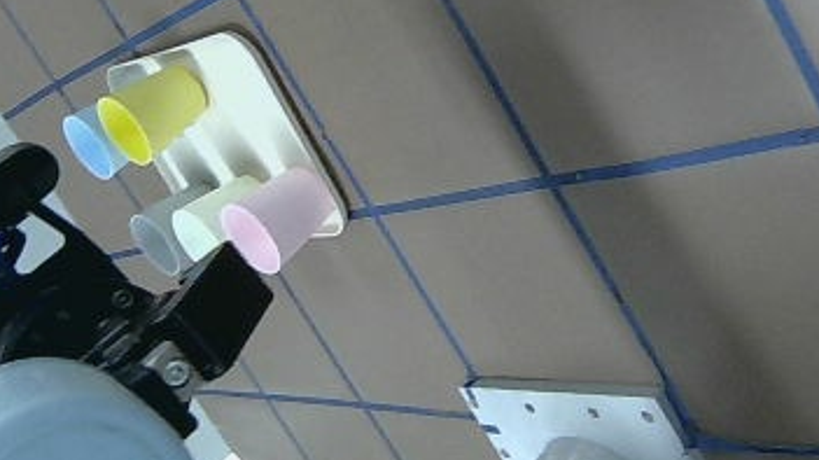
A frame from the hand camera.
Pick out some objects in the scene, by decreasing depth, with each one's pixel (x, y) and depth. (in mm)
1. light blue cup: [82, 129], 1127 mm
2. white tray: [248, 127], 1054 mm
3. yellow cup: [145, 115], 1025 mm

